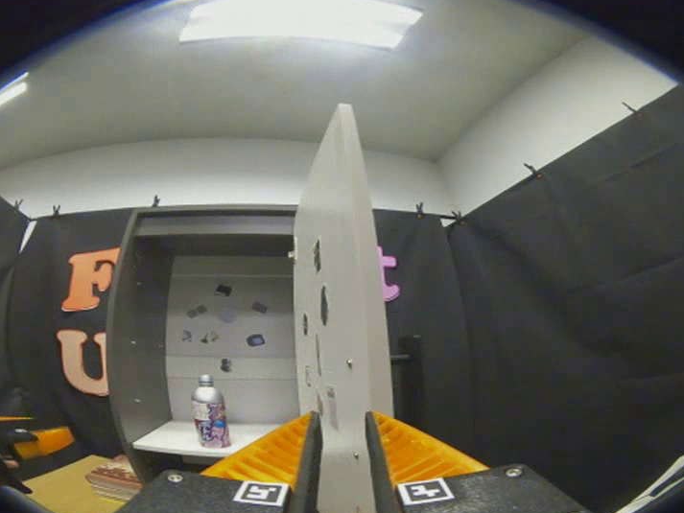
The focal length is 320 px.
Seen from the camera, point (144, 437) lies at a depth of 17.2in.
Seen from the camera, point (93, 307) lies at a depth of 31.6in.
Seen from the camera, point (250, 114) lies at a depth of 75.1in.
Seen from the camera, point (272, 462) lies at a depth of 3.1in.
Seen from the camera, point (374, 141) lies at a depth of 93.8in.
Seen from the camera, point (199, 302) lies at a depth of 30.8in.
